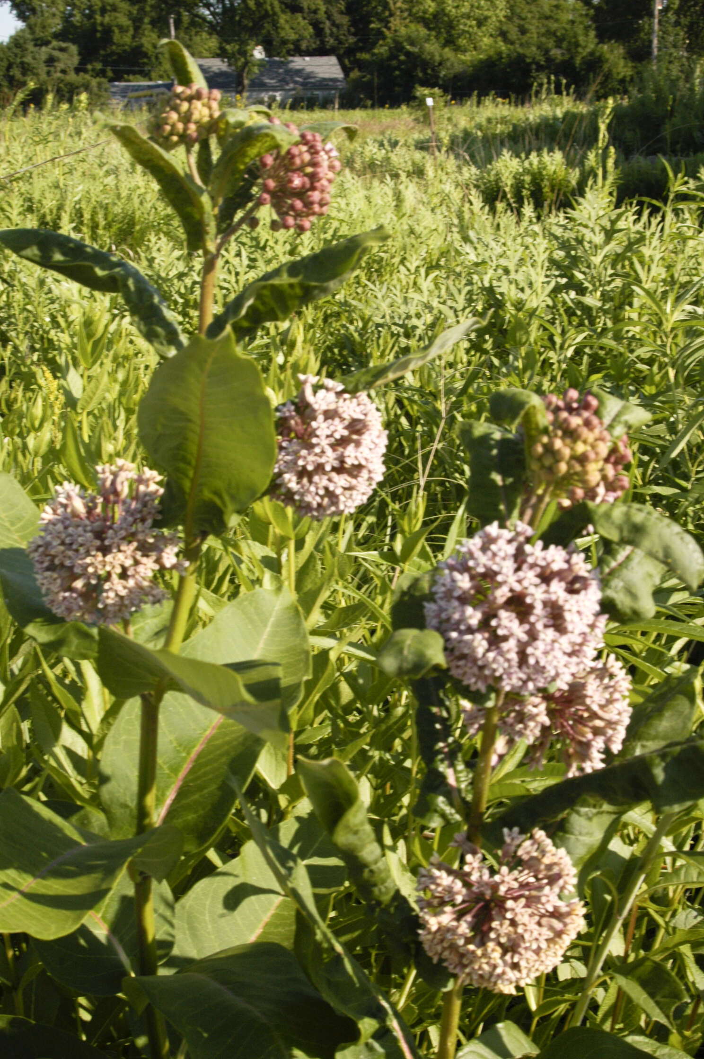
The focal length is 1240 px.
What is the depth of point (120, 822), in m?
0.723
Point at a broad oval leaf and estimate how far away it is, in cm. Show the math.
Location: (210, 431)
Opposite edges: (201, 338), (216, 533)
Apparent size = sqrt((216 - 201)^2 + (533 - 338)^2) = 196 px
Physical size: about 9.4 cm
Distance from the camera = focal length * physical size / apparent size = 1240 * 9.4 / 196 = 59.5 cm
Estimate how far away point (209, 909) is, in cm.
74.3
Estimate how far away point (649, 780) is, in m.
0.578
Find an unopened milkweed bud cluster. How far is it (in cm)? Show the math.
Location: (578, 452)
Opposite edges: (555, 394), (598, 502)
Apparent size = sqrt((598 - 555)^2 + (502 - 394)^2) = 116 px
Physical size: about 5.4 cm
Distance from the camera = focal length * physical size / apparent size = 1240 * 5.4 / 116 = 57.7 cm
